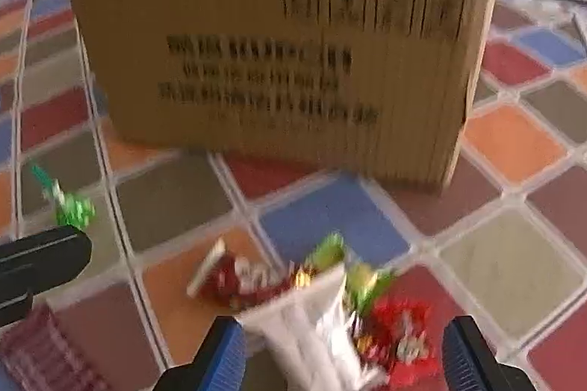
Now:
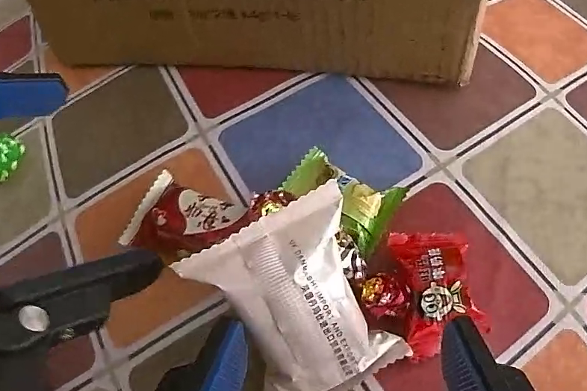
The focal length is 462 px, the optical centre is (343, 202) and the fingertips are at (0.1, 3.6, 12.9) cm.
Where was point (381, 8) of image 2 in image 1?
[386, 132]
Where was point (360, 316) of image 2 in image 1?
[355, 356]
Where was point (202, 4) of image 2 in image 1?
[252, 113]
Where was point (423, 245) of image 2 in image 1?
[399, 308]
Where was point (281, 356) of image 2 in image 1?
[304, 380]
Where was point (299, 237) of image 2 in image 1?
[325, 299]
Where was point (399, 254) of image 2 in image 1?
[381, 314]
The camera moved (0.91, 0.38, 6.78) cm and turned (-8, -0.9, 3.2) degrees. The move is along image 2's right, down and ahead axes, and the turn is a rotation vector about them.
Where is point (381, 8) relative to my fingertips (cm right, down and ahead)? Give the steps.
In image 1: (386, 132)
Lens distortion: too large to triangulate
Depth ~ 17.3 cm
Right of the camera ~ 1.5 cm
Down from the camera ~ -7.8 cm
From the fingertips = (right, down, depth) - fingertips = (1.5, -7.8, 17.3) - (0.1, 3.6, 12.9) = (1.4, -11.4, 4.4) cm
Between the fingers? no
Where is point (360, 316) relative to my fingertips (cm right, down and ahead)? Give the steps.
In image 1: (355, 356)
Lens distortion: too large to triangulate
Depth ~ 13.0 cm
Right of the camera = (x - centre x) * depth / focal length = (360 - 343) * 13.0 / 462 = 0.5 cm
Down from the camera = (y - centre y) * depth / focal length = (316 - 202) * 13.0 / 462 = 3.2 cm
From the fingertips = (right, down, depth) - fingertips = (0.5, 3.2, 13.0) - (0.1, 3.6, 12.9) = (0.4, -0.4, 0.1) cm
Between the fingers? yes
